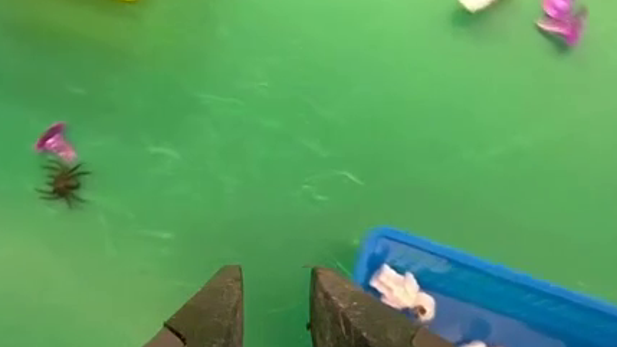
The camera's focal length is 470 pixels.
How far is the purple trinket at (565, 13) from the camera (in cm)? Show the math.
Real size ≈ 2.4 cm
Edges: (542, 9), (584, 17)
Size in the image = √((584 - 542)² + (17 - 9)²) = 43 px
Distance = focal length × real size / size in the image = 470 × 2.4 / 43 = 26.2 cm
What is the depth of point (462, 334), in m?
0.241
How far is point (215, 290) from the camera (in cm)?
9.1
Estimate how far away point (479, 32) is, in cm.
27.1
